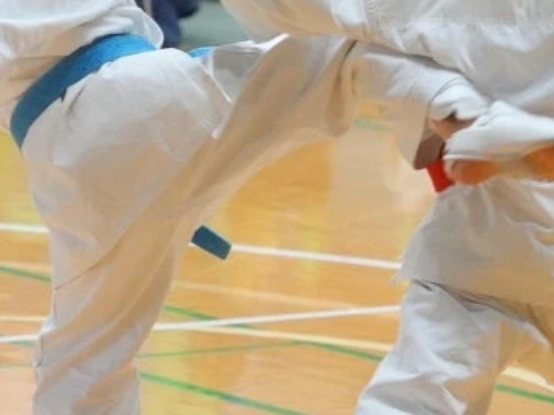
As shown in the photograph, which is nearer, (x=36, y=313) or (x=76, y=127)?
(x=76, y=127)

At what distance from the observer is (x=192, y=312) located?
924cm

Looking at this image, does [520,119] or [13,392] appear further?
[13,392]

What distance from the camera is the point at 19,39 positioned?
218 inches

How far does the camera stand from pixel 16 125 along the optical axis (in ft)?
19.3

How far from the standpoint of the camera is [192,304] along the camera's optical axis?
9.38 metres

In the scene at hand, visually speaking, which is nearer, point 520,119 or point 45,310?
point 520,119

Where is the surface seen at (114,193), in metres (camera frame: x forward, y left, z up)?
(5.66, 0.25, 0.02)

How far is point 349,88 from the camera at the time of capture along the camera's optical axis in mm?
5676

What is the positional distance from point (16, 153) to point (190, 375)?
4.45m

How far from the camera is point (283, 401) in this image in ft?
25.8

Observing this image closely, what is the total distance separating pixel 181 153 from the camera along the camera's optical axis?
5.68 m

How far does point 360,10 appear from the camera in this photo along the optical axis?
547 centimetres

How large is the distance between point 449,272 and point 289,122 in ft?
1.27

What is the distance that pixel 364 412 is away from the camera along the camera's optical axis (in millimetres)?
5432

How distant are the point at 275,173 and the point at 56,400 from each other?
640cm

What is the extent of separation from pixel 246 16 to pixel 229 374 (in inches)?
107

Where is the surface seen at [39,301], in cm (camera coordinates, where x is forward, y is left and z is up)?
(939, 60, -24)

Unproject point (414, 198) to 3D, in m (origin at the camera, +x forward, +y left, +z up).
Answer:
(11.54, -0.42, 0.03)

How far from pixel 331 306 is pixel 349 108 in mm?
3608

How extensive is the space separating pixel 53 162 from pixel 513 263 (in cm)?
74
